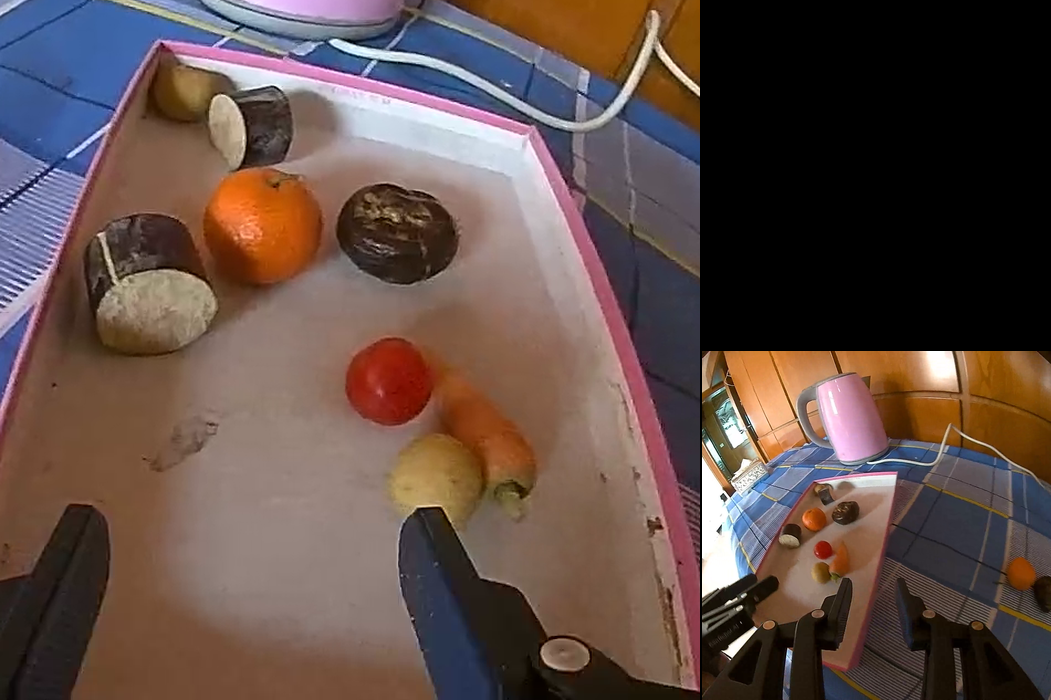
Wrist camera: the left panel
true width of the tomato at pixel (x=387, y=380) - 0.026 m.
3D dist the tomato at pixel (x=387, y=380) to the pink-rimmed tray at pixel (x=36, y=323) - 0.096 m.
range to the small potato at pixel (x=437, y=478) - 0.168 m.
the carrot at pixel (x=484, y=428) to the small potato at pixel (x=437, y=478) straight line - 0.028 m.
